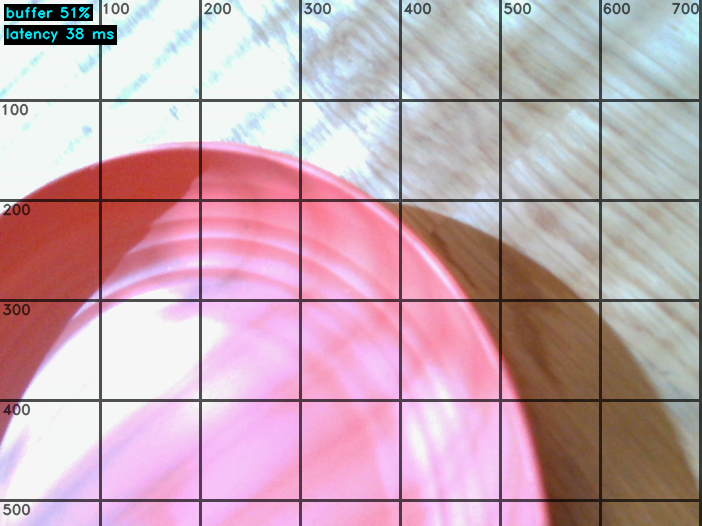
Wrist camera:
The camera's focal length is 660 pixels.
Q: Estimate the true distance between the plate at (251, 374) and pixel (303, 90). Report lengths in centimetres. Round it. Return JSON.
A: {"value_cm": 8}
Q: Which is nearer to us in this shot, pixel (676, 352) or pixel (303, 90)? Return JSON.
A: {"value": "pixel (676, 352)"}
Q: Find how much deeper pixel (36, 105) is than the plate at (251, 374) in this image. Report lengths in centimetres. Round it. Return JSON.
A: {"value_cm": 5}
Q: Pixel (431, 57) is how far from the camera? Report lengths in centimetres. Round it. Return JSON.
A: {"value_cm": 18}
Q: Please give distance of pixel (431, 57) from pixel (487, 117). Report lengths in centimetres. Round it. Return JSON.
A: {"value_cm": 2}
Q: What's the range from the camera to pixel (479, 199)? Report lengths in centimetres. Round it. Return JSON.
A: {"value_cm": 17}
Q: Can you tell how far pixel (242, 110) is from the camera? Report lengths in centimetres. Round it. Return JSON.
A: {"value_cm": 19}
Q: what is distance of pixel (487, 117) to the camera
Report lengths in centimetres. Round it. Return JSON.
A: {"value_cm": 17}
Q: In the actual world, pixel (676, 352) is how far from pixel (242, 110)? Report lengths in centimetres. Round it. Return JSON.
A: {"value_cm": 13}
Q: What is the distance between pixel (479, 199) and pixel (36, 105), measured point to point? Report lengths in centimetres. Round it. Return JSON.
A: {"value_cm": 15}
